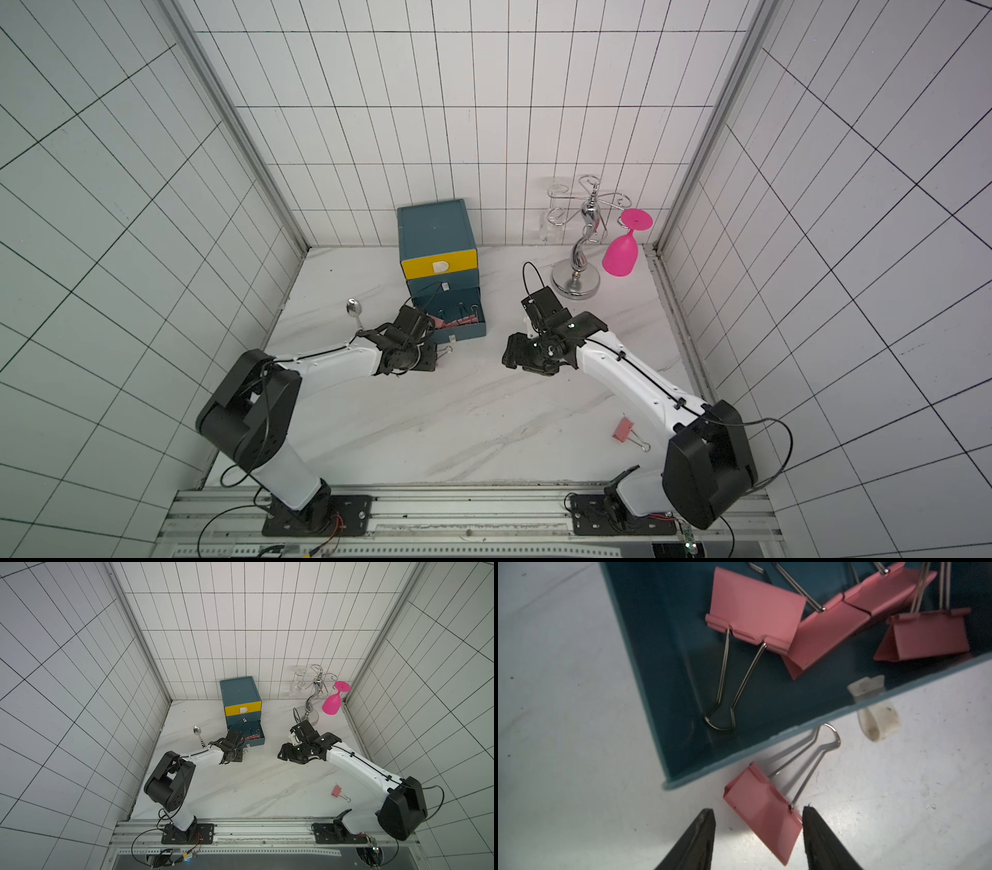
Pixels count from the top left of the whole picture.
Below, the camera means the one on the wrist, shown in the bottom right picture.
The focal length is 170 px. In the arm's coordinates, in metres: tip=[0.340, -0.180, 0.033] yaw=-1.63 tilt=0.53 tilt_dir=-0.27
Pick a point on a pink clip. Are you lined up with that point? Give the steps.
Pink clip: pixel (754, 802)
Spot straight below the gripper: (753, 814)
Offset right in the picture ≈ 0.001 m
Offset up in the picture ≈ 0.006 m
Picture right, in the arm's axes = (cos(yaw), sin(yaw)) = (cos(-1.63), sin(-1.63)) = (-0.059, -0.998)
Picture up, in the arm's axes = (-sin(yaw), cos(yaw)) = (0.998, -0.059)
Move = offset right × picture right + offset up × picture up = 0.001 × (-0.059, -0.998) + 0.006 × (0.998, -0.059) = (0.006, -0.001) m
Goal = tip + move = (0.340, -0.180) + (0.006, -0.001) = (0.346, -0.181) m
Distance to move = √(0.006² + (-0.001)²) = 0.006 m
Lined up (within 0.02 m)? 0.006 < 0.02, so yes
